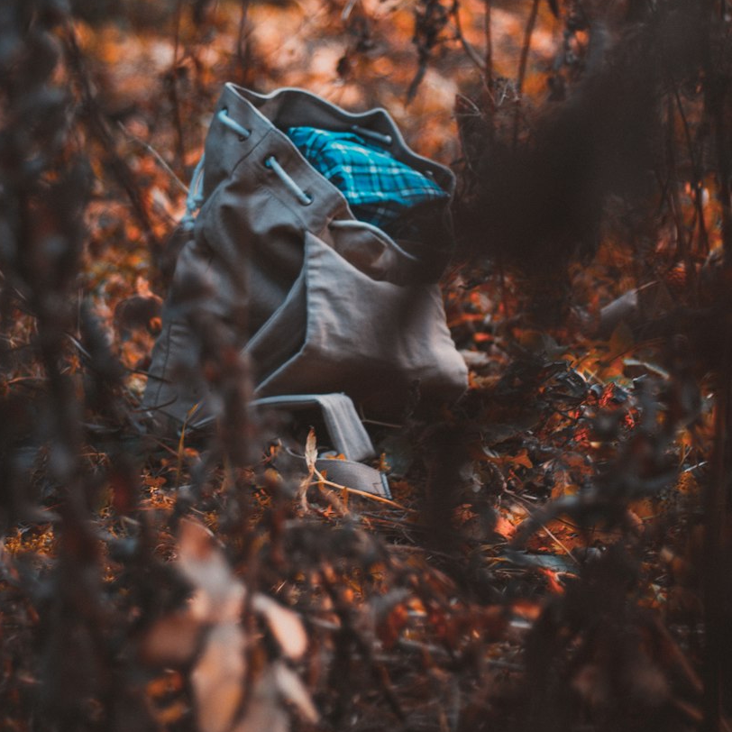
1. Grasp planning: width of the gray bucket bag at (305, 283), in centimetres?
32.6 cm
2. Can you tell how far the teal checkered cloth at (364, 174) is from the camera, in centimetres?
133.5 cm
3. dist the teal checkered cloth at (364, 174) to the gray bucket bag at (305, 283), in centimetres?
17.4 cm
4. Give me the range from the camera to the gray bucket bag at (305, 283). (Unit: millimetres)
1224 mm
